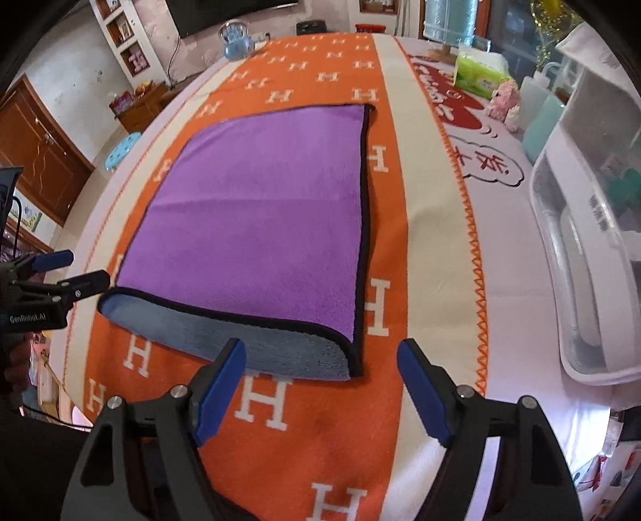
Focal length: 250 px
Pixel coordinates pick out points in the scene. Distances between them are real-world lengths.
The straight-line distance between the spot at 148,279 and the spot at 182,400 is 8.5 in.
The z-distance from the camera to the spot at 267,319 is 7.2 in.
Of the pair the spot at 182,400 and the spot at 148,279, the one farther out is the spot at 148,279.
